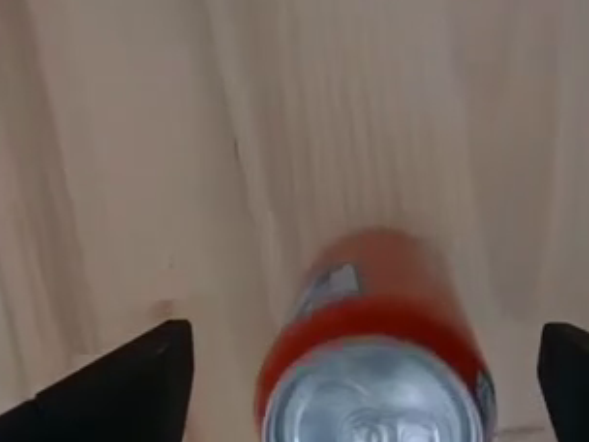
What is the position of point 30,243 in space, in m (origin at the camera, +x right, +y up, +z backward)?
(-0.140, -0.012, -0.336)

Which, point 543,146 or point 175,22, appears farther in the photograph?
point 175,22

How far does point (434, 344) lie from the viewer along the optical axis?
0.496 ft

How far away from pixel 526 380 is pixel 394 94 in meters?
0.136

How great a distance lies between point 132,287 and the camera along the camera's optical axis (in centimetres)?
33.3

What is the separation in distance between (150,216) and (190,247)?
26 millimetres

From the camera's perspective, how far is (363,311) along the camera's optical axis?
16.0 cm

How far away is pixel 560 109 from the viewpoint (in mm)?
246

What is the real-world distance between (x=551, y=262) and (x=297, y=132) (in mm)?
119

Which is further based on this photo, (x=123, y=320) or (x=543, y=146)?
(x=123, y=320)

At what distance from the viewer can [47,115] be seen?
32.3cm

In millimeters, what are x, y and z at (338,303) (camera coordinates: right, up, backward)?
(12, -22, -167)

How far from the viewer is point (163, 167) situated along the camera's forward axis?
319 millimetres

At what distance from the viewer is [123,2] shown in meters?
0.308

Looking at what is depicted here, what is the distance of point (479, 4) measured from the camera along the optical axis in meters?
0.244

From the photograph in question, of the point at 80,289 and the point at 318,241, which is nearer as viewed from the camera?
the point at 318,241

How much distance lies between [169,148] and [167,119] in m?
0.014
